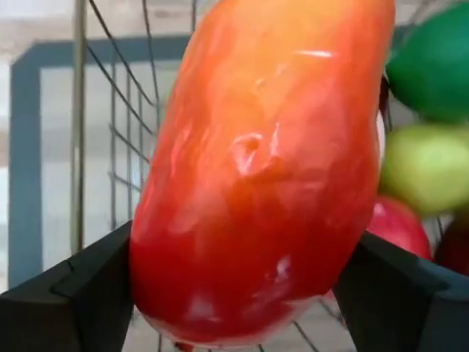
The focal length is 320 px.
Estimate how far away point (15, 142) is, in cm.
25.2
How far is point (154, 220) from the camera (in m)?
0.072
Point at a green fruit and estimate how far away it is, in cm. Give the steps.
Location: (438, 162)
Opposite edges: (437, 124), (437, 214)
Apparent span = 214 - 124 = 90 px
Actual span: about 5.8 cm
Distance from the camera = focal length * actual span / apparent span = 320 * 5.8 / 90 = 20.6 cm
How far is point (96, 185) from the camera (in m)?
0.251
